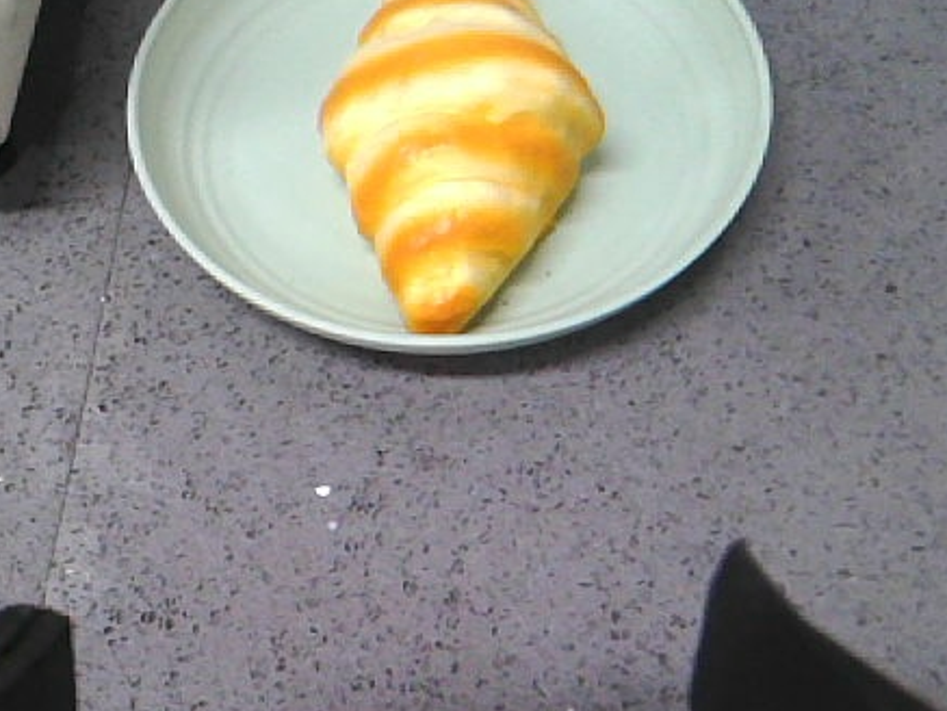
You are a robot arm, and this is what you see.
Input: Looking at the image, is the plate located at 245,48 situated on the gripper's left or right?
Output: left
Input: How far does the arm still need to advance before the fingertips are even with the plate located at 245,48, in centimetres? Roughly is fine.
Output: 29
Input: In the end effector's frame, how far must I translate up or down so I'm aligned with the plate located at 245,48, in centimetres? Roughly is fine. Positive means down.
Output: -5
